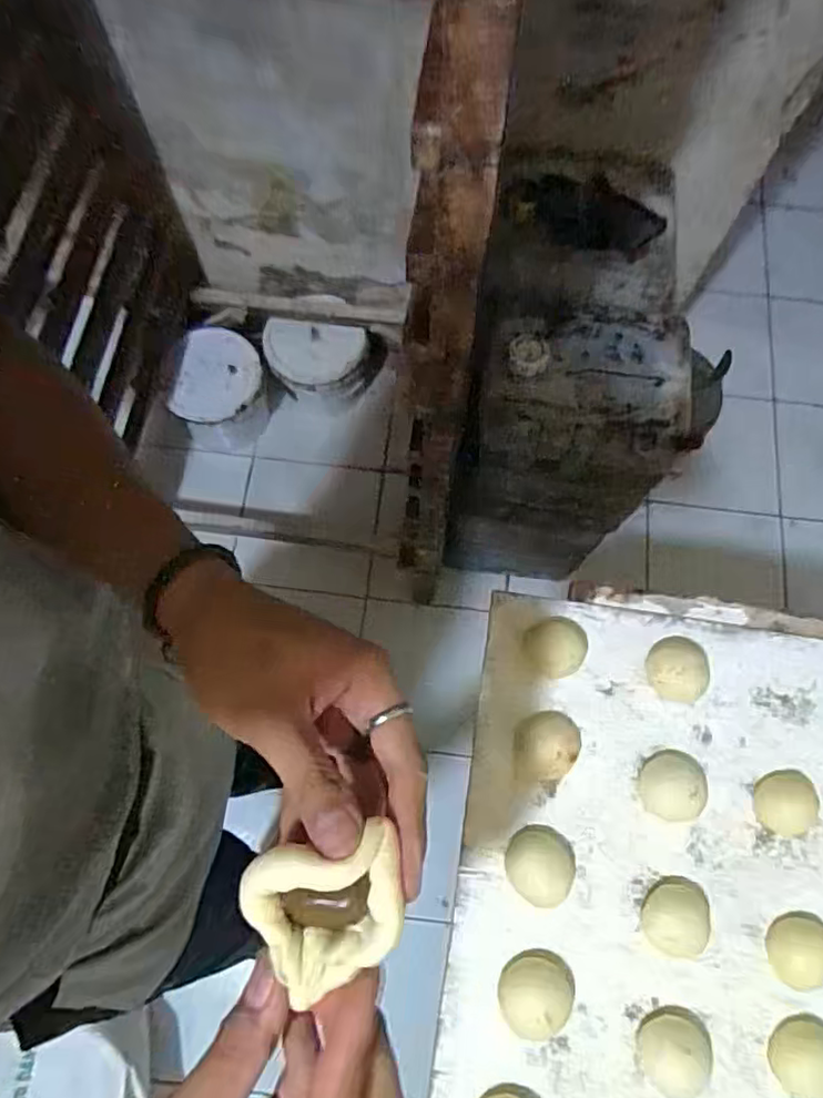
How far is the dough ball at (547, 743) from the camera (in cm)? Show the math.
Edge pixels: (545, 711), (545, 785)
Actual size ≈ 6.3 cm
Size in the image = 785 - 711 = 74 px
Focal length ≈ 680 px
Distance = focal length * actual size / size in the image = 680 * 6.3 / 74 = 57.9 cm
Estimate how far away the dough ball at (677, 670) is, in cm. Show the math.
Edge pixels: (677, 636), (677, 703)
Actual size ≈ 5.9 cm
Size in the image = 703 - 636 = 67 px
Distance = focal length * actual size / size in the image = 680 * 5.9 / 67 = 59.9 cm
